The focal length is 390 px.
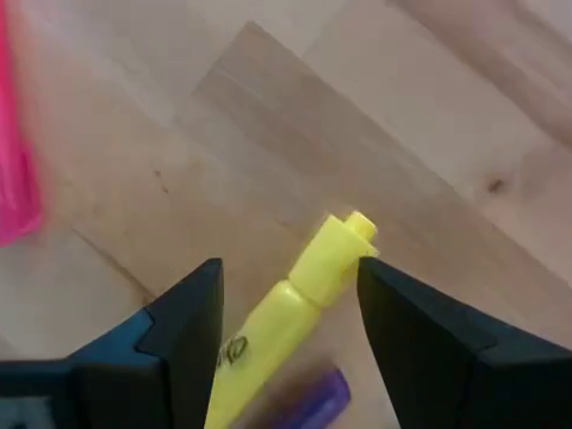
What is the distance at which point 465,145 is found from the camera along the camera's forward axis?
0.420 ft

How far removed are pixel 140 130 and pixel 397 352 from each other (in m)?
0.098

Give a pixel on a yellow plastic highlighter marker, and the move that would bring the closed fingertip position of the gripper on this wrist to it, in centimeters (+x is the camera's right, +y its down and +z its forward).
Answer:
(292, 303), offset (-0.2, 1.0, 1.0)

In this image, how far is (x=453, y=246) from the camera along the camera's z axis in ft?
0.432

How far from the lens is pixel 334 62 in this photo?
0.404 ft

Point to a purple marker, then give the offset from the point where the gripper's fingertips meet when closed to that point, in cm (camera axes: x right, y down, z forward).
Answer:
(314, 399), offset (0.6, 4.6, 2.4)

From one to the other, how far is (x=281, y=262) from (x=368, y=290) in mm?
38

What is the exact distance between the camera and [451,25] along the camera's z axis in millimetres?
123

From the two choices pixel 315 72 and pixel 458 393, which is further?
pixel 315 72

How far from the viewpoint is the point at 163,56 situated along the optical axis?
0.120 meters

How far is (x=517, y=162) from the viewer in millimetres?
129

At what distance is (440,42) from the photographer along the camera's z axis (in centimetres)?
12.4

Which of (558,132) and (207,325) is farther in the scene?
(558,132)

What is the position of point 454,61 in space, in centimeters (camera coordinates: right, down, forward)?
(5.3, -4.8, 12.5)

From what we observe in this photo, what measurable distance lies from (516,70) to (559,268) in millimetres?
66

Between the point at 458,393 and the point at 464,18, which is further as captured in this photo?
the point at 464,18

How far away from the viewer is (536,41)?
0.125 m

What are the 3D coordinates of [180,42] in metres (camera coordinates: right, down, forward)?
(-0.033, -0.054, 0.120)
